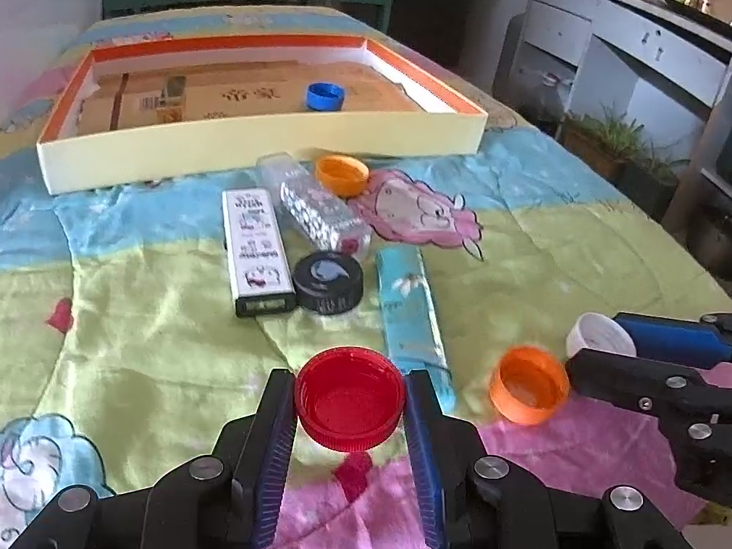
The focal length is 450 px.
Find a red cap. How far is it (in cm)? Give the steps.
Position in the image: (351, 392)
Endpoints: (350, 347), (350, 452)
Size in pixels = 452 - 347 = 105 px
True size ≈ 3.0 cm
Distance = focal length × true size / size in pixels = 450 × 3.0 / 105 = 12.9 cm
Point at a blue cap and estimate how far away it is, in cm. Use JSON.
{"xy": [323, 95], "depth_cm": 34.9}
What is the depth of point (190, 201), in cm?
22.4
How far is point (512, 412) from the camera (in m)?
0.147
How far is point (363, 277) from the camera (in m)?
0.189
